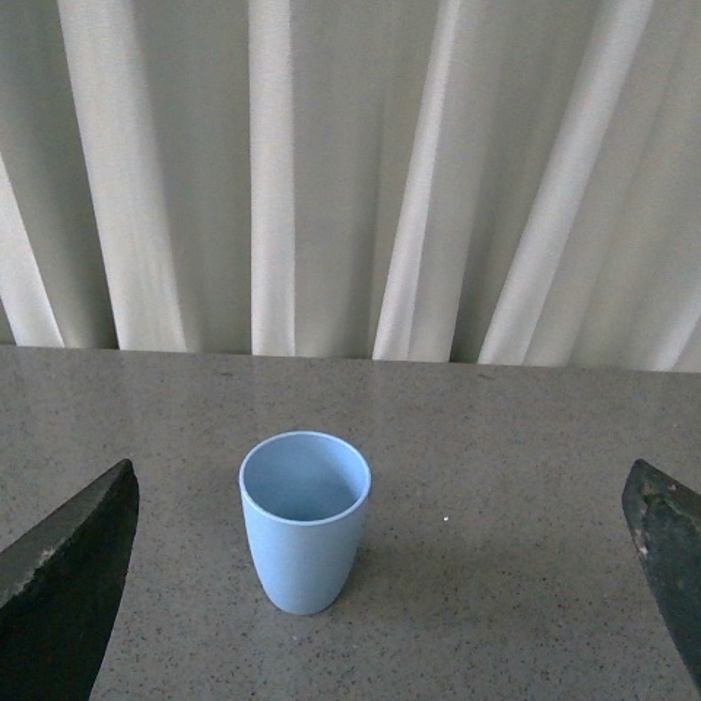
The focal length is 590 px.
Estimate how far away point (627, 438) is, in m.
0.55
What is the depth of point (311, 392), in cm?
59.6
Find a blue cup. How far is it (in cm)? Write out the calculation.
Location: (307, 481)
Edges: (305, 431), (305, 614)
Span in the image = 614 - 431 = 183 px
True span ~ 11.8 cm
Depth = focal length * true span / span in the image = 590 * 11.8 / 183 = 38.0 cm
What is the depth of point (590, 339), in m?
0.66
